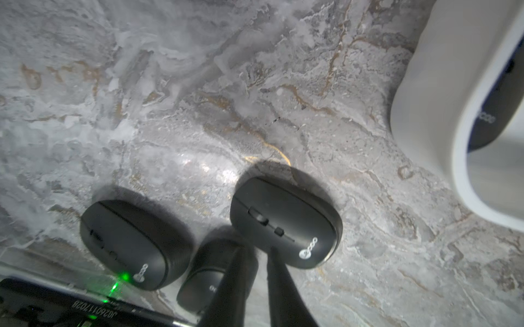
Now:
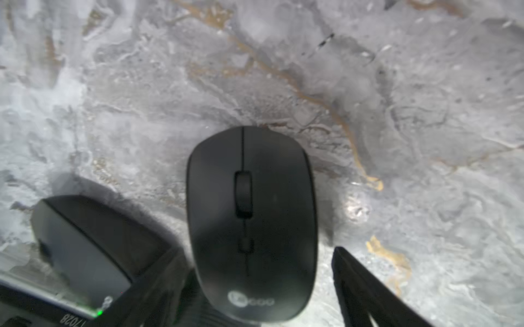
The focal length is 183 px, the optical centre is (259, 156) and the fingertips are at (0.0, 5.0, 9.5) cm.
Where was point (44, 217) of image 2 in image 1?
[96, 214]
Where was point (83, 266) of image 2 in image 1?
[130, 246]
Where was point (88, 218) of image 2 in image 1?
[128, 213]
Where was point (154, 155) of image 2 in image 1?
[177, 172]
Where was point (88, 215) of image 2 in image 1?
[128, 211]
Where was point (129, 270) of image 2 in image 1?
[160, 246]
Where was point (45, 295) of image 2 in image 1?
[57, 286]
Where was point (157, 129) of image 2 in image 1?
[181, 157]
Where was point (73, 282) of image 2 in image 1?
[120, 256]
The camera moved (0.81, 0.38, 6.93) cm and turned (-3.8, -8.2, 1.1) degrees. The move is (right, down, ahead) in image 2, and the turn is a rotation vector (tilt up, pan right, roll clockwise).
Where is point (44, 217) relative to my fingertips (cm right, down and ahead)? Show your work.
In image 1: (96, 214)
Lens distortion: small
With the camera's turn undone = (96, 214) rotated by (3.8, 8.2, -1.1) degrees = (141, 198)
Shift in x = 141 - 44 = 97 px
Pixels from centre = 141 - 259 = -118 px
Depth = (focal length · move right - pixels from centre · move ahead) / shift = (183 · 0.81 - (-118) · 6.93) / 97 = (148.23 - (-817.74)) / 97 = 965.97 / 97 = 10.0 cm
Right of the camera ≈ -11.7 cm
Down from the camera ≈ 3.1 cm
From the fingertips = (right, down, depth) - fingertips = (-11.7, 3.1, 10.0) - (0.0, 5.0, 9.5) = (-11.7, -1.9, 0.5) cm
Is that point where the fingertips would close? no
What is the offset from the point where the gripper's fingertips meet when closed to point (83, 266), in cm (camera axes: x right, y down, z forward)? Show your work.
In image 1: (130, 246)
Lens distortion: small
With the camera's turn undone = (130, 246) rotated by (3.8, 8.2, -1.1) degrees = (170, 227)
Shift in x = 170 - 83 = 87 px
Pixels from centre = 170 - 259 = -89 px
Depth = (focal length · move right - pixels from centre · move ahead) / shift = (183 · 0.81 - (-89) · 6.93) / 87 = (148.23 - (-616.77)) / 87 = 765 / 87 = 8.8 cm
Right of the camera ≈ -8.4 cm
Down from the camera ≈ 5.0 cm
From the fingertips = (right, down, depth) - fingertips = (-8.4, 5.0, 8.8) - (0.0, 5.0, 9.5) = (-8.4, 0.0, -0.7) cm
Is that point where the fingertips would close? no
